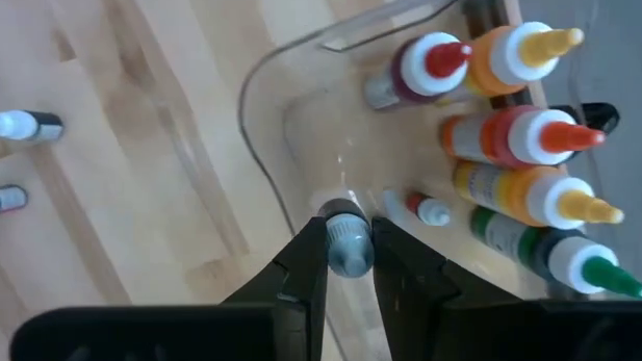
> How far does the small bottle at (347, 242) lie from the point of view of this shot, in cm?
9.7 cm.
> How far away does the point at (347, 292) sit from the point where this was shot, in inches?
10.7 in.
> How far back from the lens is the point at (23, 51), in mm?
233 mm.
